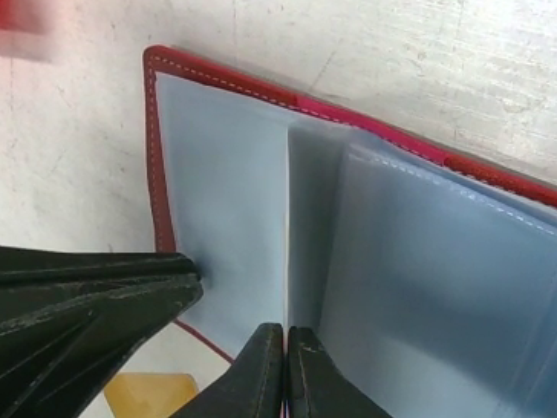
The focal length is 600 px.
Operator: how far away is the surface at (159, 95) from the camera in this shot
Measure in cm. A rough figure will do.
Robot: 19
Operator: At what distance from the camera does the surface at (222, 233) appear in cm? A rough figure will do.
Robot: 19
Operator: Based on this photo, what's the distance between the surface at (291, 231) and the surface at (159, 95) in cm? A rough figure will do.
Robot: 6
